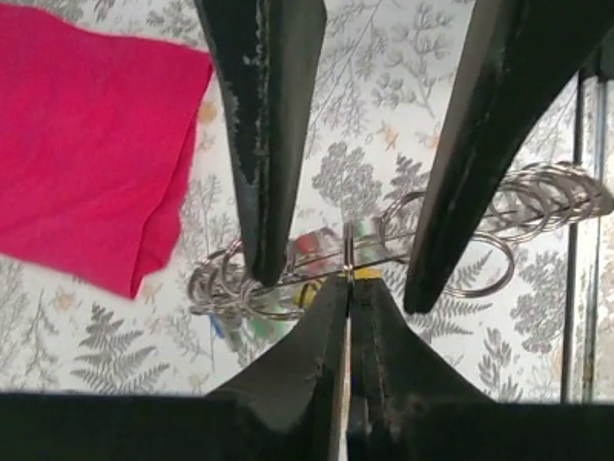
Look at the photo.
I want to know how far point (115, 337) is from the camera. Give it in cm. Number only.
54.4
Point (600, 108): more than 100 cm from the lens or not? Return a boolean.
False
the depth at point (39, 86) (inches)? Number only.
21.9
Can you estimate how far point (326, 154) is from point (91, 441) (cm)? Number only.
48.7
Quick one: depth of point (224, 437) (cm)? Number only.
3.3
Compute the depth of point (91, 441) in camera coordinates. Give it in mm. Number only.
33
